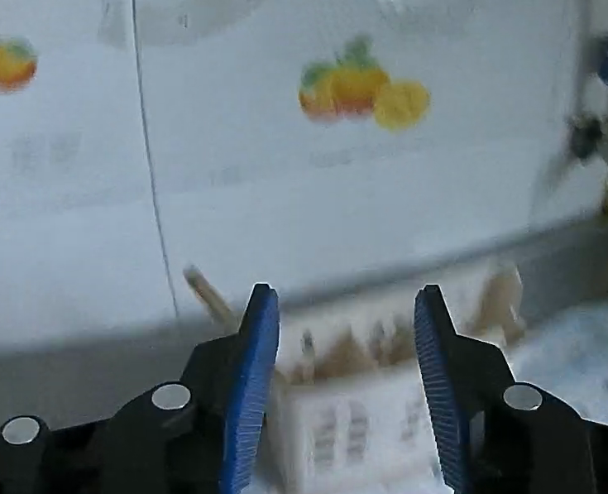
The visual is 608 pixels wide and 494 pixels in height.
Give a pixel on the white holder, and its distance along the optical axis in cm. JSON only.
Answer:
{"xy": [355, 421], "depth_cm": 30.2}

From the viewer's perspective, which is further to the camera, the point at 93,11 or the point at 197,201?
the point at 197,201

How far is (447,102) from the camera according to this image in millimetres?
353

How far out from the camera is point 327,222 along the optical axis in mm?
371

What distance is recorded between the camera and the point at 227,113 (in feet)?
0.996

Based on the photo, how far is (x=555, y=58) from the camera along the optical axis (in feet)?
1.206

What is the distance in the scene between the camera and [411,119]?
35.0cm

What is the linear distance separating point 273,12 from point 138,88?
3.62 inches

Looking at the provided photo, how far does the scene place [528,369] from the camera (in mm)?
454

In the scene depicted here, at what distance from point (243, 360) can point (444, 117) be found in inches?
12.36

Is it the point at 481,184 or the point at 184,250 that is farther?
the point at 481,184

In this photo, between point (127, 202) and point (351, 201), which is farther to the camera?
point (351, 201)

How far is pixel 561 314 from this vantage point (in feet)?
1.658

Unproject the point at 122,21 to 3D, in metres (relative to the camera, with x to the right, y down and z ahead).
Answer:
(-0.105, -0.122, 0.253)

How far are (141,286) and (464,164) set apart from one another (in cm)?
26.2

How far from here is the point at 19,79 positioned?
24.8 cm

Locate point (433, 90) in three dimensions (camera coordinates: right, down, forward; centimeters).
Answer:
(9.3, -11.1, 34.5)

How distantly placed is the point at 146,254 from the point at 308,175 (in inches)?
4.85
